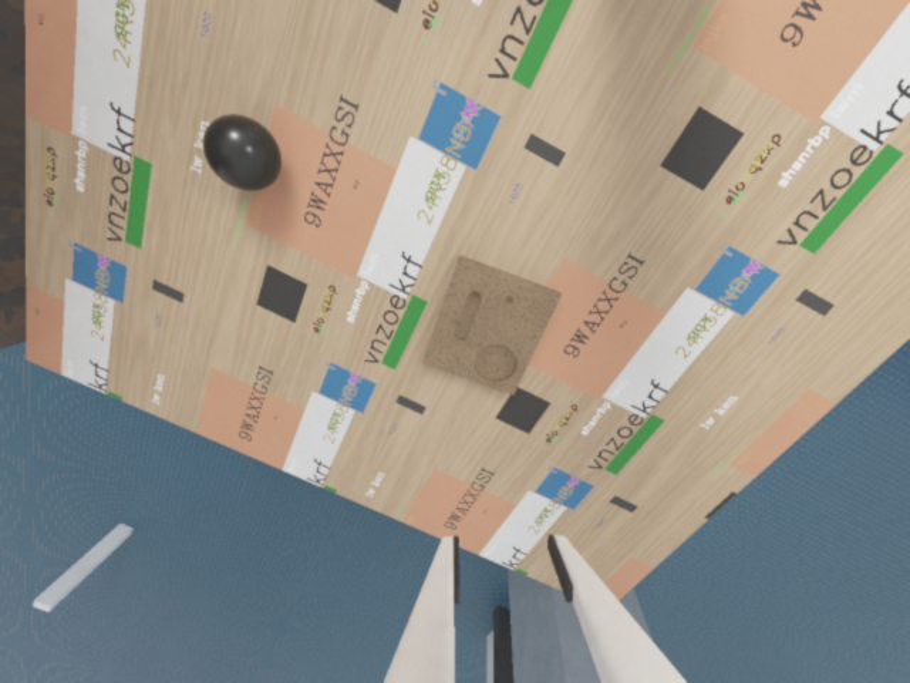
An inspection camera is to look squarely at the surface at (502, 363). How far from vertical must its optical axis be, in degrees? roughly 0 deg
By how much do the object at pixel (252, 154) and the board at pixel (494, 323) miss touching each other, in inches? roughly 6.6 inches
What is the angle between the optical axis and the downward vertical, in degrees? roughly 23 deg
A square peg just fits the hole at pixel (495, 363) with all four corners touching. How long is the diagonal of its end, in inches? roughly 1.7 inches
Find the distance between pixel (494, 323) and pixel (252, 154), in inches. roughly 9.6 inches
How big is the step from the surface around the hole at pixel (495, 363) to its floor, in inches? roughly 0.2 inches
